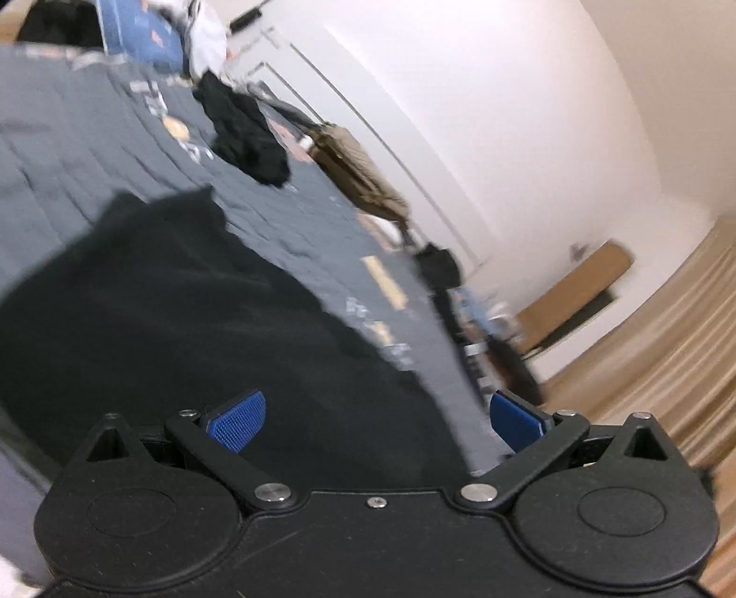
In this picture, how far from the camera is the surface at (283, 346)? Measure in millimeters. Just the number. 322
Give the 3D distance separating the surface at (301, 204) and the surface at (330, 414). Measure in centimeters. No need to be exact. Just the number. 64
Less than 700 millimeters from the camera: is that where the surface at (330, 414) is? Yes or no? Yes.
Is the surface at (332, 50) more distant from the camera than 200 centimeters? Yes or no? No.
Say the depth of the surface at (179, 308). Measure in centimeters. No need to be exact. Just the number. 23
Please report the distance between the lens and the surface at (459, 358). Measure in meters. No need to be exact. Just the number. 1.21
